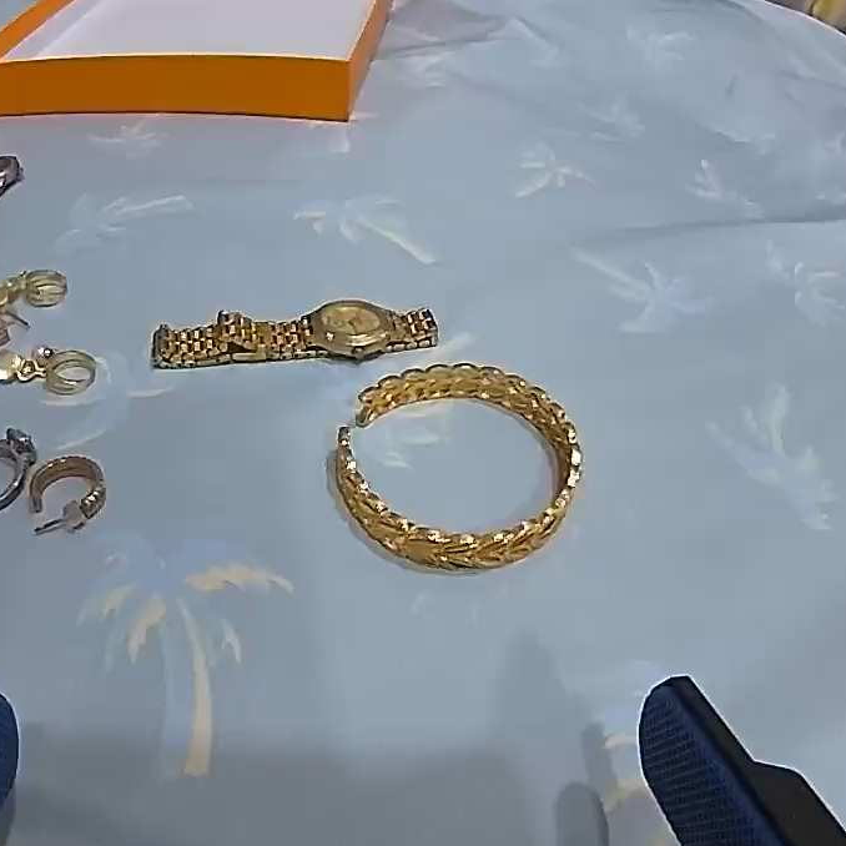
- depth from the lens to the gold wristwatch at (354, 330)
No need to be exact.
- Approximately 21 centimetres
